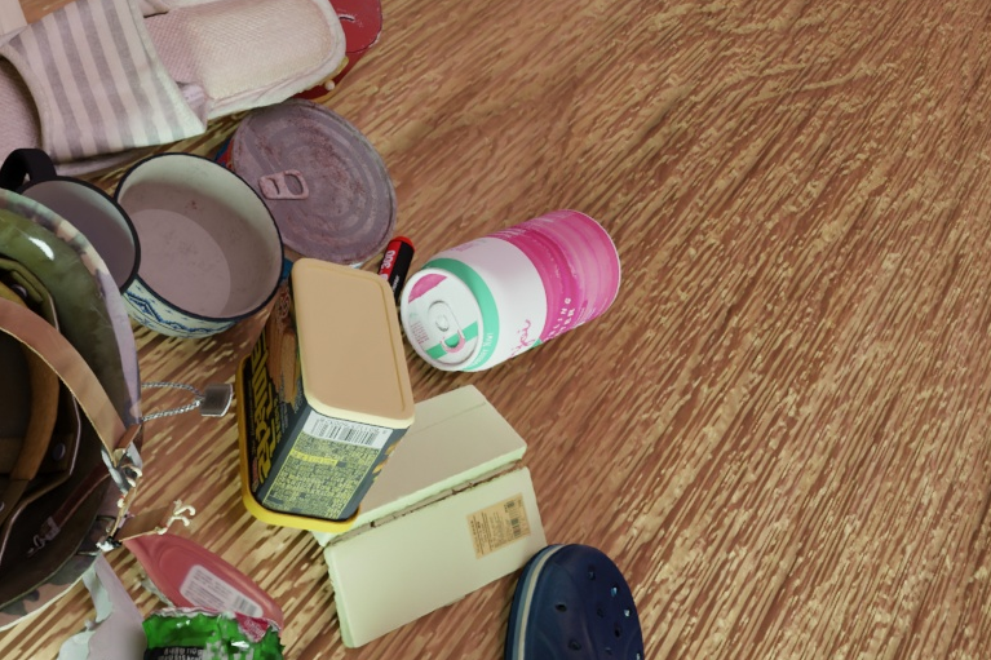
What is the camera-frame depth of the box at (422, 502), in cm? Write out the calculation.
Edge pixels: (318, 542), (525, 443)
Physical size across the line of sight ≈ 15.1 cm
Apparent size = sqrt((525 - 318)^2 + (542 - 443)^2) = 229 px
Focal length ≈ 1190 px
Distance = focal length * physical size / apparent size = 1190 * 15.1 / 229 = 78.5 cm
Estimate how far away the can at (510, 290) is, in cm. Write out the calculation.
Edge pixels: (405, 334), (617, 249)
Physical size across the line of sight ≈ 16.7 cm
Apparent size = sqrt((617 - 405)^2 + (334 - 249)^2) = 228 px
Distance = focal length * physical size / apparent size = 1190 * 16.7 / 228 = 87.2 cm
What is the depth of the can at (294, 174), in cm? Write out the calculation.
Edge pixels: (254, 109), (369, 261)
Physical size across the line of sight ≈ 13.2 cm
Apparent size = sqrt((369 - 254)^2 + (261 - 109)^2) = 191 px
Distance = focal length * physical size / apparent size = 1190 * 13.2 / 191 = 82.2 cm
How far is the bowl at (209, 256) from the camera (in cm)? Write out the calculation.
Edge pixels: (196, 155), (196, 338)
Physical size across the line of sight ≈ 11.4 cm
Apparent size = 338 - 155 = 183 px
Distance = focal length * physical size / apparent size = 1190 * 11.4 / 183 = 74.1 cm
